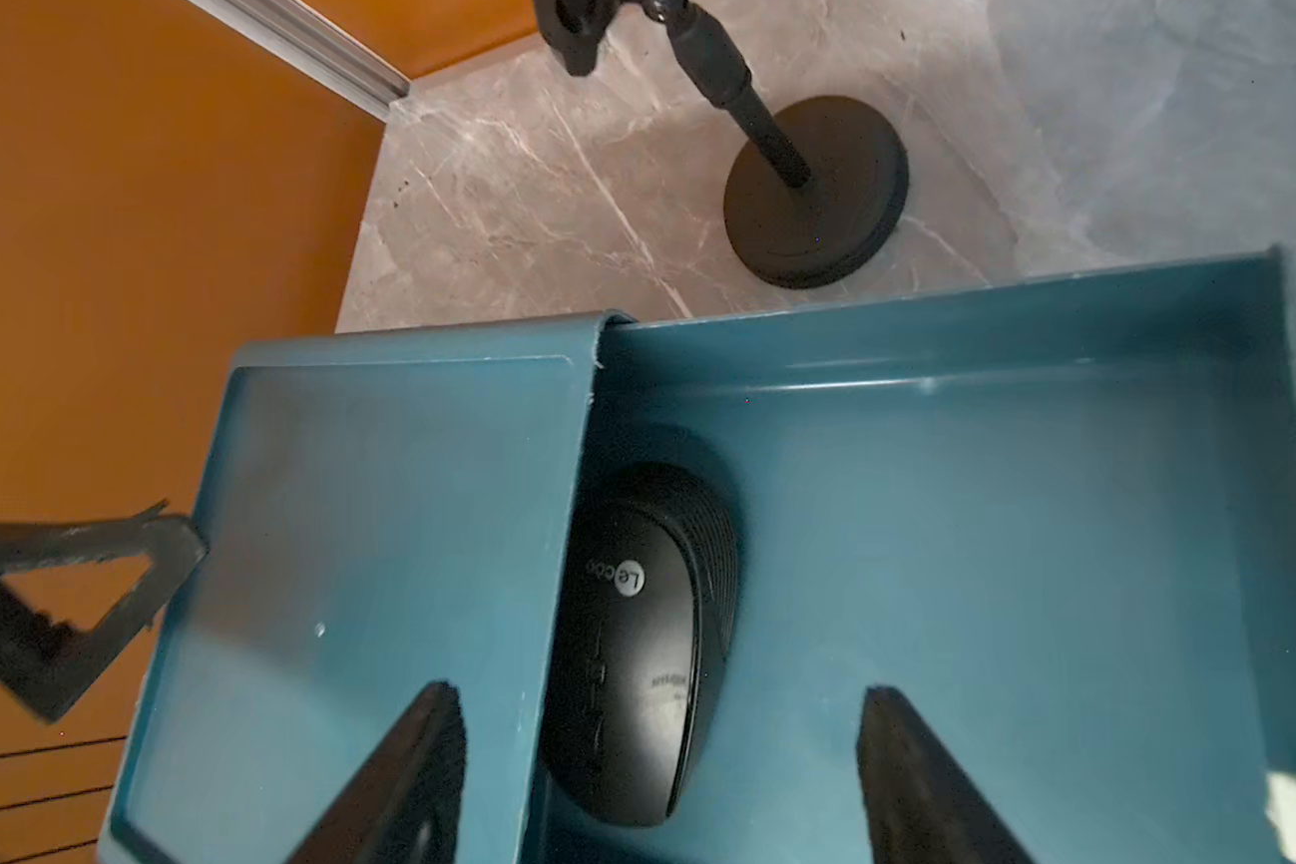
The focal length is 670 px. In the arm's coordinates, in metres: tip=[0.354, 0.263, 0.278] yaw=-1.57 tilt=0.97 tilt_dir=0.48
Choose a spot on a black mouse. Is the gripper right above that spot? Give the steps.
Black mouse: at (648, 600)
Spot straight below the gripper: (908, 673)
Error right in the picture ≈ -0.063 m
Error up in the picture ≈ 0.017 m
Picture right, in the arm's axes = (cos(yaw), sin(yaw)) = (cos(-1.57), sin(-1.57)) = (0.001, -1.000)
Picture up, in the arm's axes = (-sin(yaw), cos(yaw)) = (1.000, 0.001)
Move = error right * picture right + error up * picture up = -0.063 * (0.001, -1.000) + 0.017 * (1.000, 0.001) = (0.017, 0.063) m
Goal = tip + move = (0.354, 0.263) + (0.017, 0.063) = (0.371, 0.326) m
Length of the move = sqrt(0.017^2 + 0.063^2) = 0.065 m
Lined up (within 0.02 m)? 0.065 >= 0.02, so no
